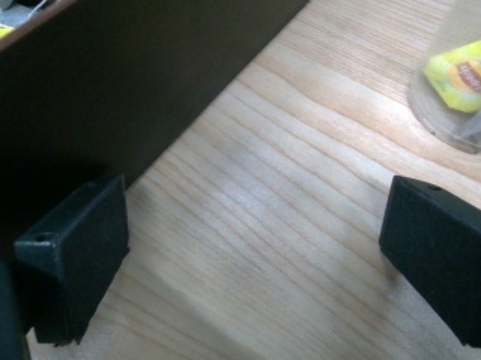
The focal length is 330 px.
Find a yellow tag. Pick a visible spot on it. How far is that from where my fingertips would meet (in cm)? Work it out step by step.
Where the fingertips would meet: pixel (247, 198), depth ≈ 11.2 cm
Yellow tag: pixel (457, 71), depth ≈ 10.3 cm
Ahead = object depth − fingertip depth = 10.3 − 11.2 = -0.9 cm
Right of the fingertips ≈ 6.6 cm
Down from the fingertips ≈ -4.1 cm
Total distance = √(ahead² + right² + down²) = √((-0.9)² + 6.6² + (-4.1)²) = 7.8 cm
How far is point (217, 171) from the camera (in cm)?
11.3
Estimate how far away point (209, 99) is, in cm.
12.4
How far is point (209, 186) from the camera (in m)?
0.110
